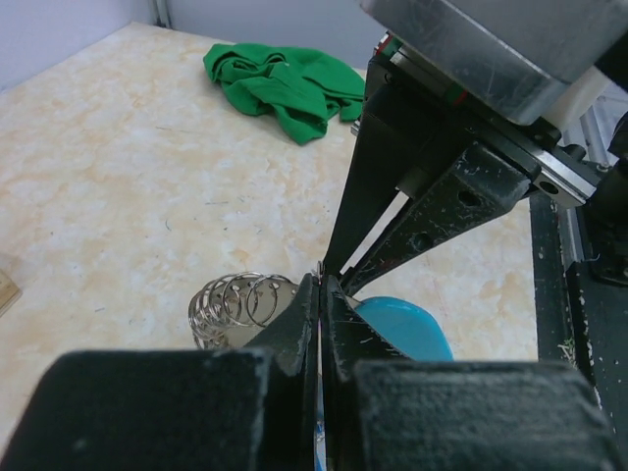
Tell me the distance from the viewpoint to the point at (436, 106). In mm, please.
116mm.
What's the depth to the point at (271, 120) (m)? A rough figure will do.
Approximately 0.52m.
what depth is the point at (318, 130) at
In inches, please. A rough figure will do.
It's 19in away.
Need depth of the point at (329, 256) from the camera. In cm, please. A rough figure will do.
17cm or so.
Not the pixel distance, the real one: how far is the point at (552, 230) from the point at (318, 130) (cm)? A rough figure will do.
I'd say 31cm.
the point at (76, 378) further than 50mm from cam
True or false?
false
